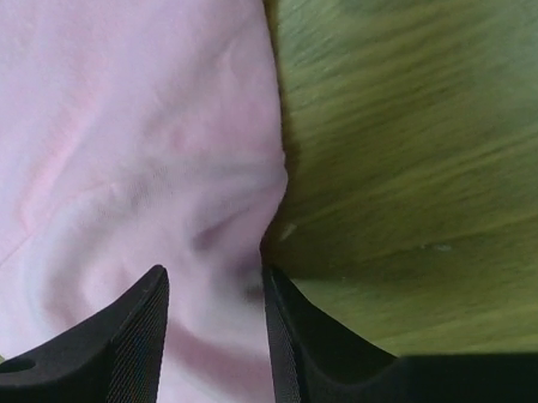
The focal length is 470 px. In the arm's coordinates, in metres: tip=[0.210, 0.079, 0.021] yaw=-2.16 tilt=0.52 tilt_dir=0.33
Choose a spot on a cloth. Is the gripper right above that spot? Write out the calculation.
Cloth: pixel (64, 118)
Going straight down, the gripper lands at: (227, 258)
Error right in the image ≈ -0.057 m
Error up in the image ≈ 0.042 m
Image right, in the arm's axes = (cos(yaw), sin(yaw)) = (cos(-2.16), sin(-2.16)) = (-0.556, -0.831)
Image up, in the arm's axes = (-sin(yaw), cos(yaw)) = (0.831, -0.556)
Move = error right × image right + error up × image up = -0.057 × (-0.556, -0.831) + 0.042 × (0.831, -0.556) = (0.067, 0.024) m
New position = tip + move = (0.210, 0.079) + (0.067, 0.024) = (0.277, 0.103) m
Length of the move = √(0.067² + 0.024²) = 0.071 m
Lined up (within 0.02 m)? 0.071 ≥ 0.02, so no
